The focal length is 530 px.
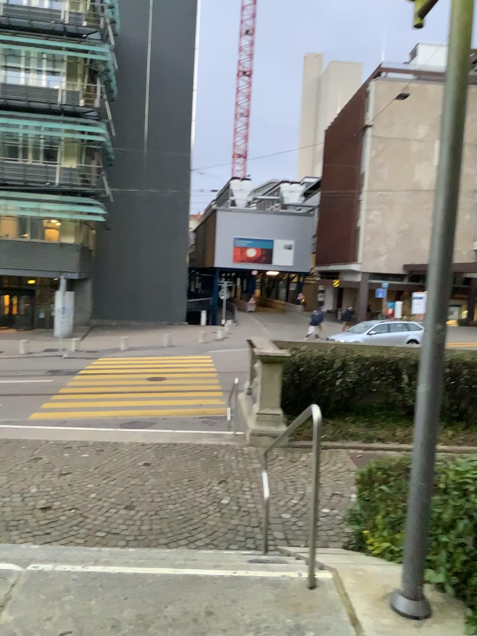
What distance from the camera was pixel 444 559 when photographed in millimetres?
3008

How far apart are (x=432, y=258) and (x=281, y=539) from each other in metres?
3.20

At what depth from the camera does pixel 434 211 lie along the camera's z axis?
8.38 ft

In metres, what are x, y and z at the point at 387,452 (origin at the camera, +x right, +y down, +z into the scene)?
(1.28, 1.20, 4.50)

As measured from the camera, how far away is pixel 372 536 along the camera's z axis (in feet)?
12.6

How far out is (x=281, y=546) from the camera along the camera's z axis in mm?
4625

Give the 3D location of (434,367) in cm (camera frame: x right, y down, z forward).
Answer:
(97, 28, 259)

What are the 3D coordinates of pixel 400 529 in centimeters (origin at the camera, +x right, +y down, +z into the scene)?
(116, 156, 379)

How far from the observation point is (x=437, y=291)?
2555mm

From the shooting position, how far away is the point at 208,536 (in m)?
4.50

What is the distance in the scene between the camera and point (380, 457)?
451 cm

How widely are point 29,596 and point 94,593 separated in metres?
0.31

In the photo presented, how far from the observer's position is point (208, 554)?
10.5 ft

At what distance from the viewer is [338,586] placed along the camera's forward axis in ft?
9.41
